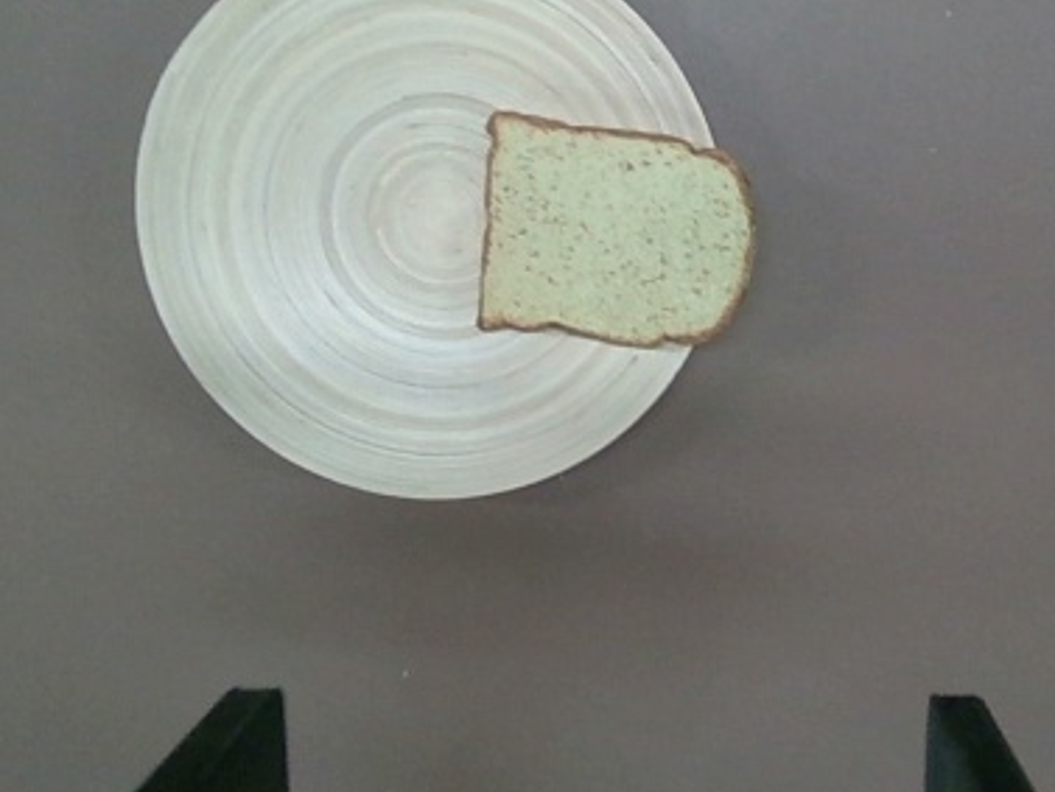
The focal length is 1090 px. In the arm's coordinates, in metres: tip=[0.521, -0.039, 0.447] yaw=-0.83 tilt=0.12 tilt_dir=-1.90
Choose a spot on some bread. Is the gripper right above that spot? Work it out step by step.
Bread: at (619, 230)
Where the gripper would land: (614, 277)
Error right in the picture: about 0.004 m
Error up in the picture: about 0.024 m
Picture right, in the arm's axes = (cos(yaw), sin(yaw)) = (cos(-0.83), sin(-0.83)) = (0.675, -0.738)
Picture up, in the arm's axes = (-sin(yaw), cos(yaw)) = (0.738, 0.675)
Move = error right * picture right + error up * picture up = 0.004 * (0.675, -0.738) + 0.024 * (0.738, 0.675) = (0.020, 0.013) m
New position = tip + move = (0.521, -0.039) + (0.020, 0.013) = (0.541, -0.026) m
Length of the move = sqrt(0.020^2 + 0.013^2) = 0.024 m
Lined up (within 0.02 m)? 0.024 >= 0.02, so no
